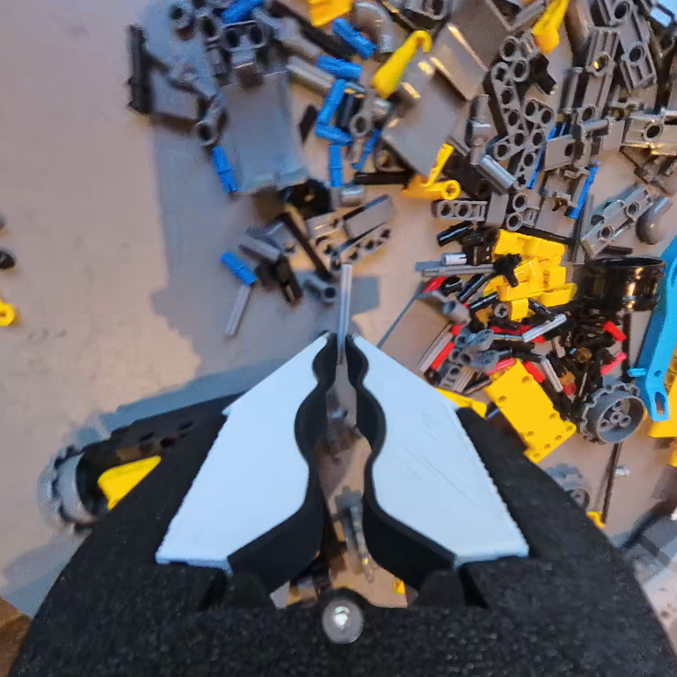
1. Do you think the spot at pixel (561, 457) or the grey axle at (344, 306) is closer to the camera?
grey axle at (344, 306)
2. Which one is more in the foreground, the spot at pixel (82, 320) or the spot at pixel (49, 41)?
spot at pixel (49, 41)
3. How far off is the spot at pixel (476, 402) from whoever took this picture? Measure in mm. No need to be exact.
197
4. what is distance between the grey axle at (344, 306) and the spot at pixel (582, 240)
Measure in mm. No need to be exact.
117
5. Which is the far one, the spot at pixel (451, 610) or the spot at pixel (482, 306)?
spot at pixel (482, 306)
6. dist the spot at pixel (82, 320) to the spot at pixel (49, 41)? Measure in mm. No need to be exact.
95
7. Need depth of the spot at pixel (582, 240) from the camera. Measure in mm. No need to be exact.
178
